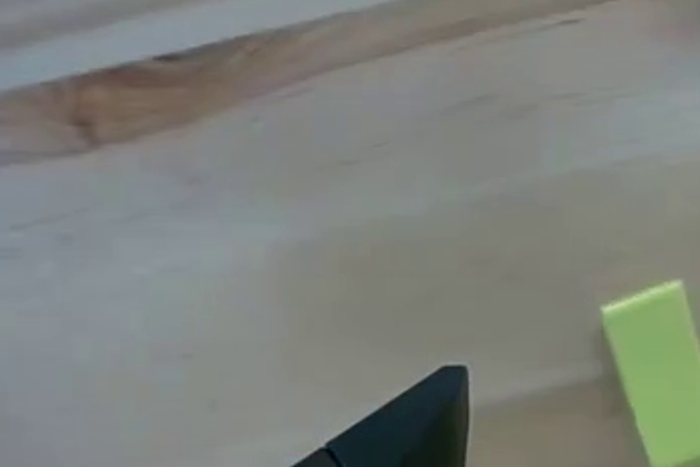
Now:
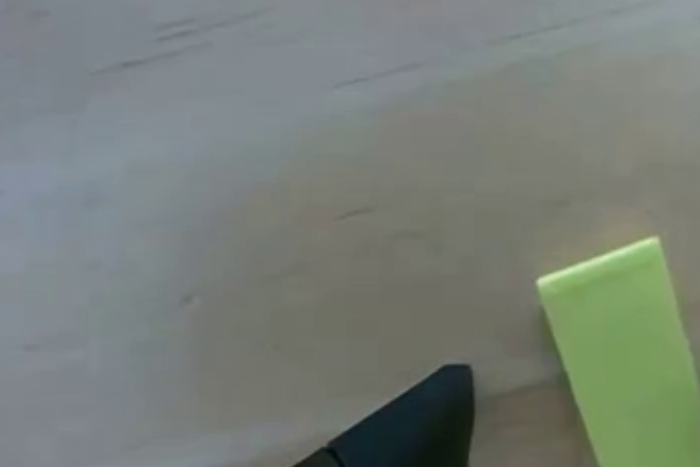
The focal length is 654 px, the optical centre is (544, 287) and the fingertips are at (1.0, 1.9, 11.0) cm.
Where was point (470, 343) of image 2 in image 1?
[549, 351]
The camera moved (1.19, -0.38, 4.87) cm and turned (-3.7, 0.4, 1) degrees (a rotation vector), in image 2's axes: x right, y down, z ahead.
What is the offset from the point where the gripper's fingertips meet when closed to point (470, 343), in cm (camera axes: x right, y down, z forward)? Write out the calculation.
Match in image 1: (549, 351)
Lens distortion: small
With the camera's turn undone = (549, 351) rotated by (3.7, -0.4, -1) degrees = (545, 309)
Parallax in x = 545 - 470 = 75 px
Pixels from centre = 545 - 544 = 1 px
Depth = (focal length · move right - pixels from centre · move ahead) / parallax = (654 · 1.19 - 1 · 4.87) / 75 = (778.26 - 4.87) / 75 = 773.39 / 75 = 10.3 cm
Right of the camera = (x - centre x) · depth / focal length = (470 - 544) · 10.3 / 654 = -1.2 cm
Down from the camera = (y - centre y) · depth / focal length = (343 - 287) · 10.3 / 654 = 0.9 cm
Offset = (right, down, depth) - fingertips = (-1.2, 0.9, 10.3) - (1.0, 1.9, 11.0) = (-2.2, -1.0, -0.7) cm
Would closing now pinch that exact spot? maybe
